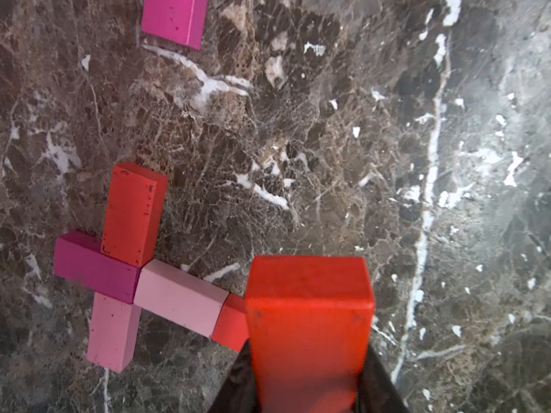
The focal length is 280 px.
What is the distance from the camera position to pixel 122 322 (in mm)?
225

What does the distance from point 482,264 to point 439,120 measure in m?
0.092

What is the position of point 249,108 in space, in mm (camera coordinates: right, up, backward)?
(-15, 57, -175)

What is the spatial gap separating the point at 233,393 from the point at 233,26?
16.9 centimetres

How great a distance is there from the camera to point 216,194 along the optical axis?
197 millimetres

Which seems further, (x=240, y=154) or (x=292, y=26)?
(x=240, y=154)

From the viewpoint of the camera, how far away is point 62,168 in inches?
8.53

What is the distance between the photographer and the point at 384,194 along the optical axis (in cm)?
17.1

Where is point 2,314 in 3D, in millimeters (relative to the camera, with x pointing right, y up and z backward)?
(-225, -84, -268)

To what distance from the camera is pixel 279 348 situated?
7.1 cm

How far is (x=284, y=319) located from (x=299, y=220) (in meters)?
0.125

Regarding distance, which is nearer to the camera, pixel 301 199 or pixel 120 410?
pixel 301 199

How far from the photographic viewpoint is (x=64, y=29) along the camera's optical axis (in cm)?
18.8

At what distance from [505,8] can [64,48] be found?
0.261 meters

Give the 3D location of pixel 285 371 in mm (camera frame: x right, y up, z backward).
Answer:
(3, -40, -76)

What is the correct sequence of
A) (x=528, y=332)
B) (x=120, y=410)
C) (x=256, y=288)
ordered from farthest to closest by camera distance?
(x=120, y=410) > (x=528, y=332) > (x=256, y=288)

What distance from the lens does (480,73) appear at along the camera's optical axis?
141 mm

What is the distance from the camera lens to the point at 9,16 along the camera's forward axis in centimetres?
19.4

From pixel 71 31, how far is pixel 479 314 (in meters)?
0.314

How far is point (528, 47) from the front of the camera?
13.3cm

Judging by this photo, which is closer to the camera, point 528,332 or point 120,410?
point 528,332

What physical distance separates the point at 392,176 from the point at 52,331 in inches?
11.60

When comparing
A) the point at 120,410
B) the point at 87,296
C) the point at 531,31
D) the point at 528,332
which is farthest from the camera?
the point at 120,410
